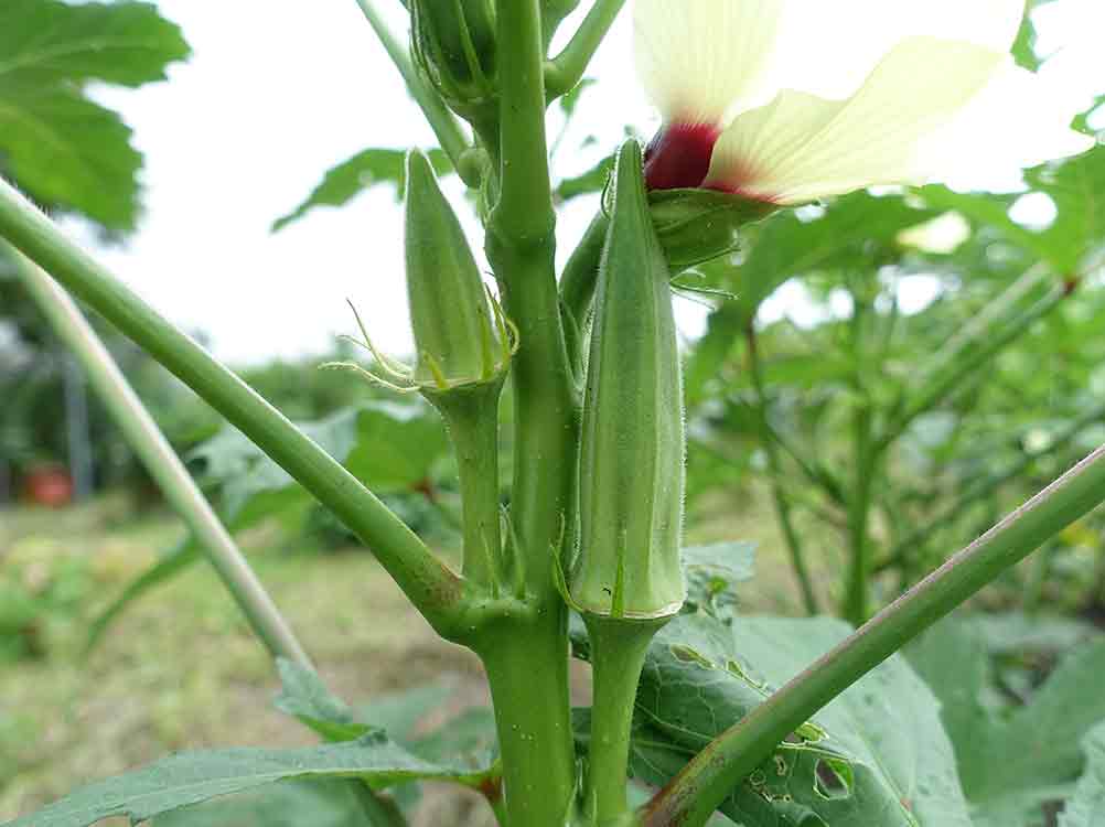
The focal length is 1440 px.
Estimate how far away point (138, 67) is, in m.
0.441
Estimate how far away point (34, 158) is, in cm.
51.3
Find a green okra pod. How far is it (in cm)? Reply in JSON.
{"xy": [630, 422], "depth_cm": 28.1}
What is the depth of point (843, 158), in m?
0.271
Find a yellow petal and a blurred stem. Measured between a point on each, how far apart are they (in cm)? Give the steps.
Yellow petal: pixel (854, 126), depth ≈ 26.4 cm
Blurred stem: pixel (159, 462), depth ≈ 37.1 cm
Offset across the image ≈ 17.0 cm
Depth offset = 37.1 - 26.4 = 10.7 cm
Straight-line distance = √(offset across the image² + depth offset²) = √(17.0² + 10.7²) = 20.1 cm
